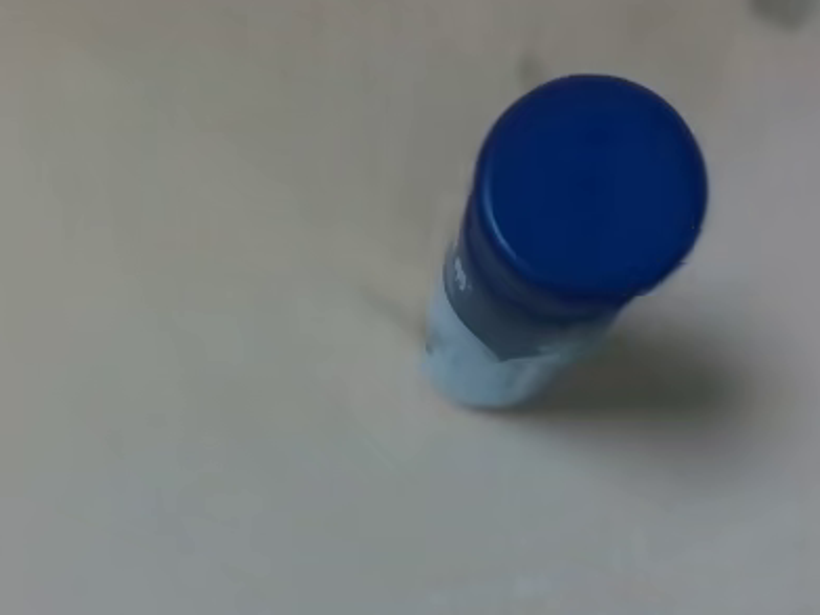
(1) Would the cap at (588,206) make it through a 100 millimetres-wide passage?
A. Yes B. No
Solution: A
